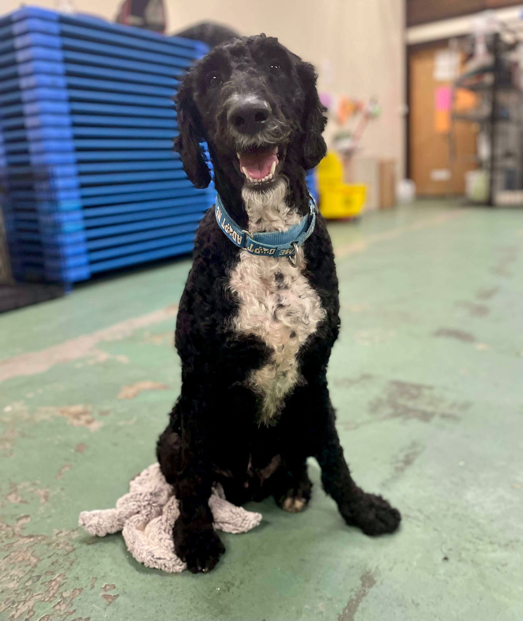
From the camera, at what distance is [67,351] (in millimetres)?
2207

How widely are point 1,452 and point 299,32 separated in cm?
599

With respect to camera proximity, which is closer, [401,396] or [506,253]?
[401,396]

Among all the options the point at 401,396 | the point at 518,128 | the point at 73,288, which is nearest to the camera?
the point at 401,396

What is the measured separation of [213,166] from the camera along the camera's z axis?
0.95m

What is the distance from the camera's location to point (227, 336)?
3.02 ft

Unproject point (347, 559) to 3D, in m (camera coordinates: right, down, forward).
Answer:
(0.18, 0.51, 1.03)

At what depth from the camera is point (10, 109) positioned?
10.0 ft

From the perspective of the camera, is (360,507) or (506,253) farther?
(506,253)

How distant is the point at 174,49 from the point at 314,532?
3662 millimetres

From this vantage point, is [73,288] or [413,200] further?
[413,200]

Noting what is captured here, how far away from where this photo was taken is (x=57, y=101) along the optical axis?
9.92 ft

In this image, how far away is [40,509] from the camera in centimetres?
120

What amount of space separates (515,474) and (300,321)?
2.51 feet

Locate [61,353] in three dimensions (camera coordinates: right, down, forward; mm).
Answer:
(-871, 186, 2193)

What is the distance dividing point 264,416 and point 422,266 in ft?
9.40

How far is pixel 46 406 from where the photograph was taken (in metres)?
1.71

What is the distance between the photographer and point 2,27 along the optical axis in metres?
2.93

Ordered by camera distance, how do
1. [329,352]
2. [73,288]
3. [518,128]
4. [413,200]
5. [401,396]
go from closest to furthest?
[329,352] < [401,396] < [73,288] < [518,128] < [413,200]

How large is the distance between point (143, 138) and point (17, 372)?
2.27m

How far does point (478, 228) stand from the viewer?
5125mm

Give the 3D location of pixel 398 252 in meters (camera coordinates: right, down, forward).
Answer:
(1.13, -0.48, 4.15)

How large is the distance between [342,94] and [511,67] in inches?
85.1
